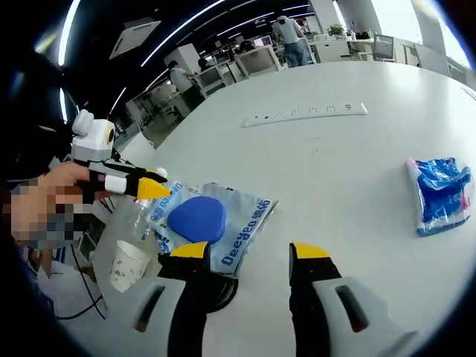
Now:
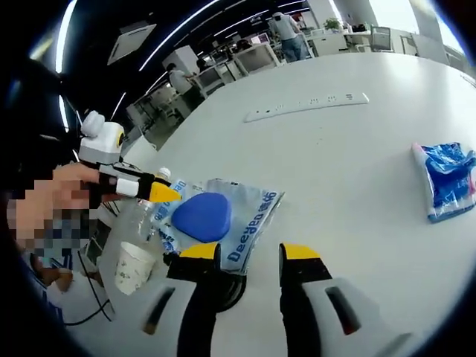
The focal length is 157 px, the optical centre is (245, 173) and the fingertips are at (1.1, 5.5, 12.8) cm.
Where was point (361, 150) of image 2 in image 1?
[356, 162]
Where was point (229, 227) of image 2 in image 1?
[223, 232]
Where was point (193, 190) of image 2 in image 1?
[189, 193]
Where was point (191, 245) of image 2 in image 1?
[182, 244]
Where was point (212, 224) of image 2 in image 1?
[207, 228]
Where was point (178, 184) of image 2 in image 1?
[175, 186]
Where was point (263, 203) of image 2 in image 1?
[257, 210]
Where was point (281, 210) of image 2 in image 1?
[274, 218]
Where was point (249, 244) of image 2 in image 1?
[242, 250]
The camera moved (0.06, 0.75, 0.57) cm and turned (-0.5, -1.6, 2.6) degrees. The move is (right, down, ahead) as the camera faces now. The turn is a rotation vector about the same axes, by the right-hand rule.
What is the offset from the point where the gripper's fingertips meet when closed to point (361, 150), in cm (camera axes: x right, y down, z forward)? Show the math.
Match in image 1: (356, 162)
Lens distortion: too large to triangulate
Estimated depth ~ 17.0 cm
Right of the camera ~ 15.6 cm
Down from the camera ~ -3.1 cm
Offset = (right, down, depth) - fingertips = (15.6, -3.1, 17.0) - (1.1, 5.5, 12.8) = (14.5, -8.6, 4.2) cm
Would closing now pinch that exact spot? no
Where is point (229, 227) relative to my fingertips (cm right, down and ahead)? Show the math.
Match in image 1: (223, 232)
Lens distortion: small
Without the rotation = (223, 232) rotated by (0.5, 1.6, -2.6) degrees = (230, 231)
Disparity in y = 231 - 227 = 4 px, too small to triangulate
Estimated depth ~ 16.7 cm
Right of the camera ~ -1.8 cm
Down from the camera ~ 6.1 cm
Offset = (right, down, depth) - fingertips = (-1.8, 6.1, 16.7) - (1.1, 5.5, 12.8) = (-2.9, 0.6, 3.9) cm
Would closing now pinch that exact spot? no
